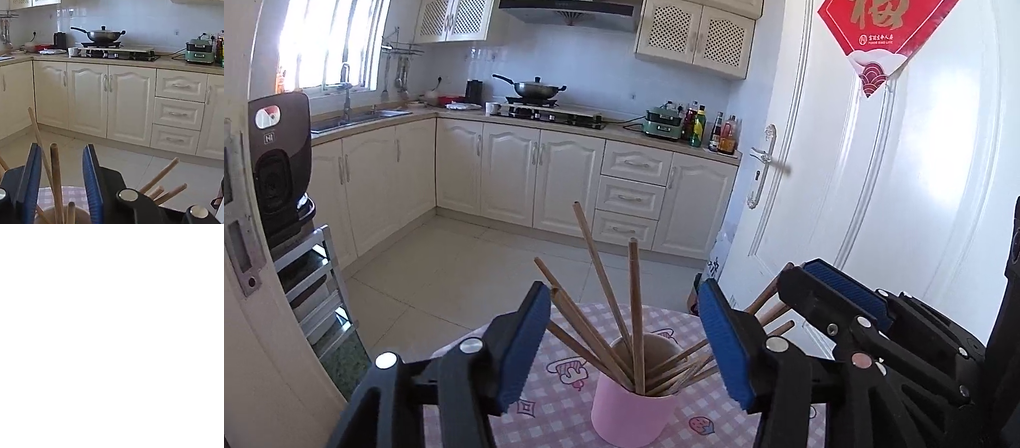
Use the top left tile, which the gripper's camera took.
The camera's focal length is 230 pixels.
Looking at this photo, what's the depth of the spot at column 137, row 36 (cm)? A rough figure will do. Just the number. 223
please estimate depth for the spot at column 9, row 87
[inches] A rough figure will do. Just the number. 75
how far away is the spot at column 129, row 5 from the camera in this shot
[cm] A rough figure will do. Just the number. 215
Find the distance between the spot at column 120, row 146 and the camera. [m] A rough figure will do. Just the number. 2.05
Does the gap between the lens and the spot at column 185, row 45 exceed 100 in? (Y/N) N
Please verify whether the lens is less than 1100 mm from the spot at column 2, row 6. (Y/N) N
